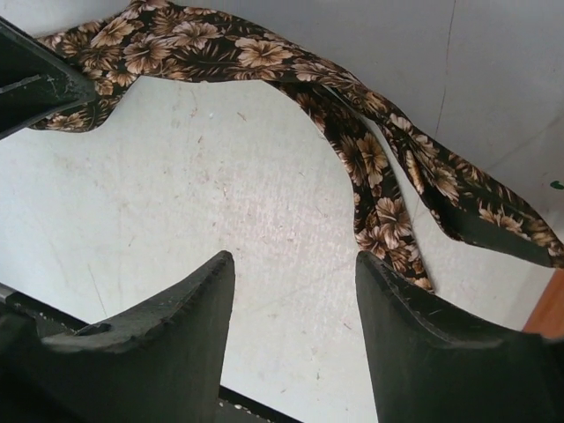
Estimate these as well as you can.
(1) Could you estimate how far point (157, 375) is from the camera? Measure in cm.
Solution: 6.9
(2) Which is nearer in depth, point (40, 388) or point (322, 123)?
Solution: point (40, 388)
(3) Give me the range from the camera to point (477, 102). Measure in cm.
Solution: 19.6
(4) How far does point (208, 338) lie from the point of view of this shot? Measure in cm.
Solution: 10.7
